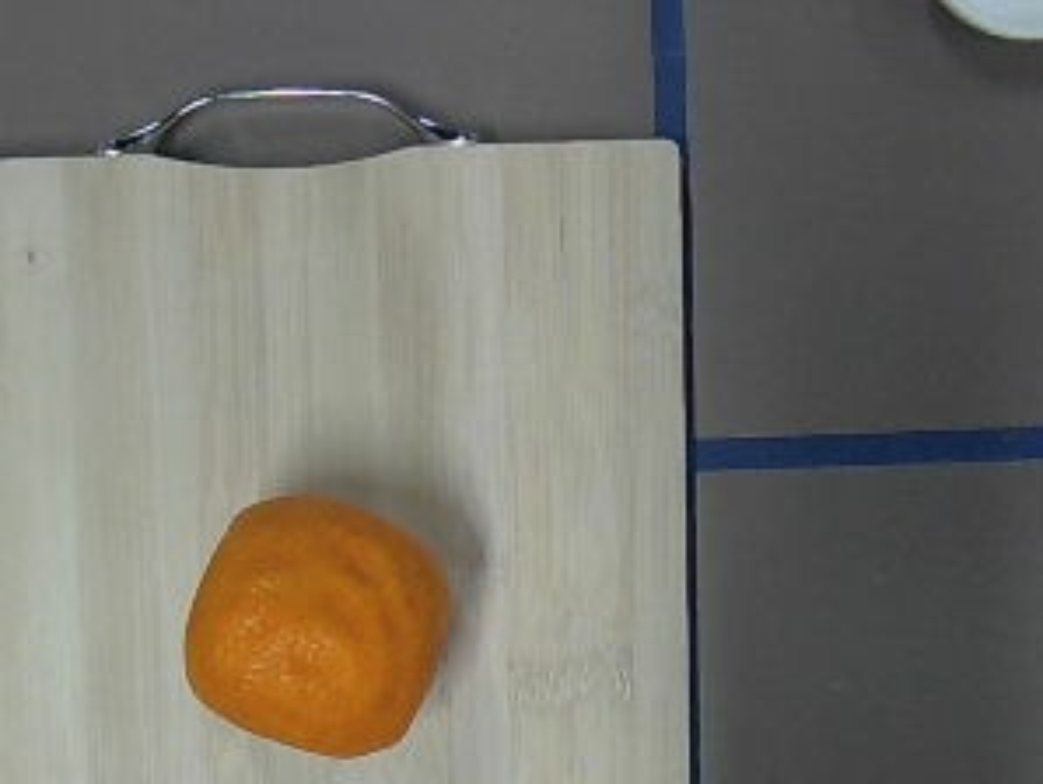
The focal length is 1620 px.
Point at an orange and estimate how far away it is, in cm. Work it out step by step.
Location: (320, 603)
Edges: (201, 585), (434, 662)
Apparent size = sqrt((434 - 201)**2 + (662 - 585)**2) = 245 px
True size ~ 6.8 cm
Depth = focal length * true size / apparent size = 1620 * 6.8 / 245 = 45.0 cm
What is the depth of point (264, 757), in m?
0.51
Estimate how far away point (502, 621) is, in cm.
50.3
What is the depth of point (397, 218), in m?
0.49
